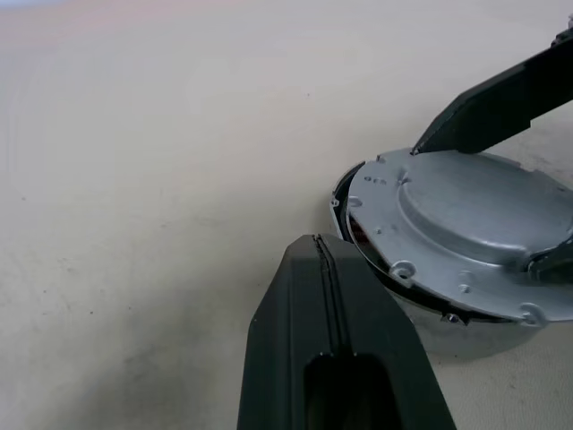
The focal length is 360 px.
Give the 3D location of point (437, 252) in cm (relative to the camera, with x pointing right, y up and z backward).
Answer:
(5.0, -1.2, -11.6)

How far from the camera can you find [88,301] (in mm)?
141

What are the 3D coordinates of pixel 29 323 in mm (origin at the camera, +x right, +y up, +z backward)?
(-98, -41, -132)

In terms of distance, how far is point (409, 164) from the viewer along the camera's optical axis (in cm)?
14.8

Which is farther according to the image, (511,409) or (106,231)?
(106,231)

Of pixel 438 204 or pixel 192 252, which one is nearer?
pixel 438 204

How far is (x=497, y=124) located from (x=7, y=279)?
0.212m

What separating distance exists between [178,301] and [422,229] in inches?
3.83

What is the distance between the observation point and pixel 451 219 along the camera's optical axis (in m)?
0.120

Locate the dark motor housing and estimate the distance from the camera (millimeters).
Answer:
(344, 198), 146 millimeters

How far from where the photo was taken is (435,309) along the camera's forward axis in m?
0.110

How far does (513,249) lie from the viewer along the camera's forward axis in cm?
11.0

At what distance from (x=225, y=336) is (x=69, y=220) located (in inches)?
3.90

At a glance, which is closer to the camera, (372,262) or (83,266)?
(372,262)

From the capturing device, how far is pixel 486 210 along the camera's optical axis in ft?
0.405

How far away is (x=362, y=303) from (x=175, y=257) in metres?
0.112

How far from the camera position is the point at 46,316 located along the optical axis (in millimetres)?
135

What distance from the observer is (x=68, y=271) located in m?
0.149
